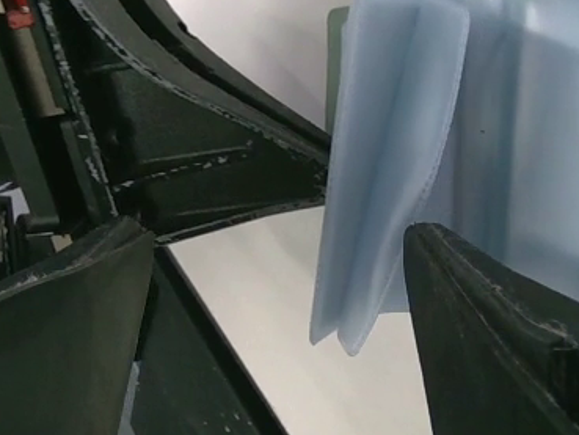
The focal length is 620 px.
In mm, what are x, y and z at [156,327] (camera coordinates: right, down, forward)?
(-87, 71, 412)

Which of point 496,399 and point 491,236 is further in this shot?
point 491,236

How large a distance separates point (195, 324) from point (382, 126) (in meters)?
0.24

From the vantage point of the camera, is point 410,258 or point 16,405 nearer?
point 16,405

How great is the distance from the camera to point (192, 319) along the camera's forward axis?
14.44 inches

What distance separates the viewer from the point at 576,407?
66 millimetres

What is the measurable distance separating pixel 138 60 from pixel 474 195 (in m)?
0.11

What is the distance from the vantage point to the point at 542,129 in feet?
0.55

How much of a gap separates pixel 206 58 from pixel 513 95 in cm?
10.7

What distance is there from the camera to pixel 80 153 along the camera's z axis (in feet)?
0.63

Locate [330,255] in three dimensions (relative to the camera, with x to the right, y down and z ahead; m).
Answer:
(0.010, 0.009, 0.159)

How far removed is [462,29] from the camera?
137mm

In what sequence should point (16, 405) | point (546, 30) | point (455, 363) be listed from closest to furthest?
point (16, 405), point (455, 363), point (546, 30)

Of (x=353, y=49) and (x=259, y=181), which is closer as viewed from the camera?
(x=353, y=49)

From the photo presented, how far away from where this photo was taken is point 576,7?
158mm

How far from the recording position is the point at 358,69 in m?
0.14

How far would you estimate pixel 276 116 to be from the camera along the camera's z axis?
0.21m

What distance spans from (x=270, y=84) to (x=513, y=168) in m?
0.14

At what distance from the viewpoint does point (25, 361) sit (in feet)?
0.27

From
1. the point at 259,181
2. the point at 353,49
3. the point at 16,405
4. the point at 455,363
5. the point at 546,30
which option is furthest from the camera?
the point at 259,181

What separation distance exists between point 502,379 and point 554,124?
3.90 inches

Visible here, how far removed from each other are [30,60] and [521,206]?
0.15 metres

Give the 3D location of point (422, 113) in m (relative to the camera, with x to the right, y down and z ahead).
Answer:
(0.031, -0.024, 0.142)
